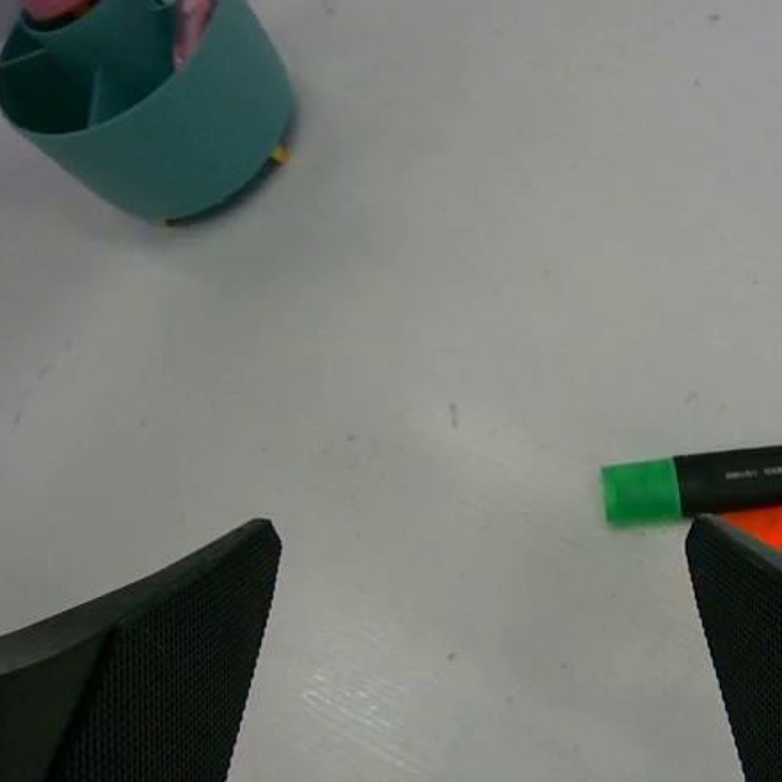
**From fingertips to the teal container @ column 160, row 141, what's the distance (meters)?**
0.330

